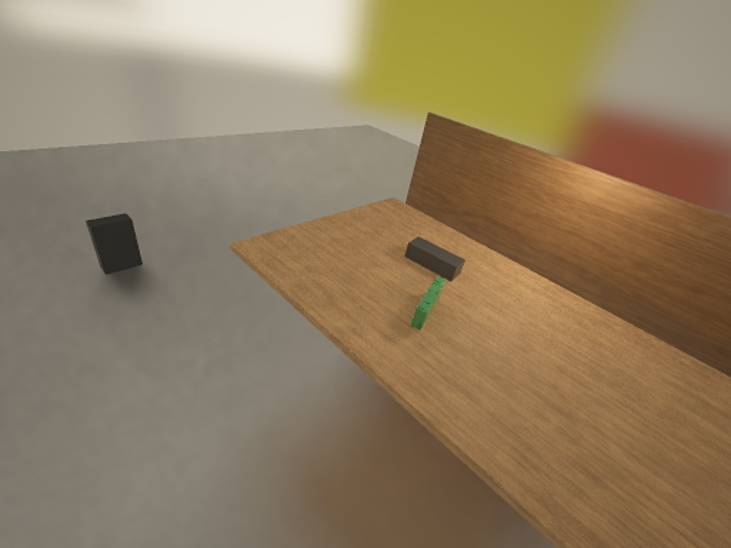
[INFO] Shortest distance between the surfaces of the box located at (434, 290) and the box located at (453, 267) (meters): 0.120
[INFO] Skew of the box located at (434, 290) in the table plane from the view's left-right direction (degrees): 63
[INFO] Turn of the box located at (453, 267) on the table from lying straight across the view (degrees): 38
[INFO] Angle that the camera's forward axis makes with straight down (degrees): 55
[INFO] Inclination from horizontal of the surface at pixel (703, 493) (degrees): 0
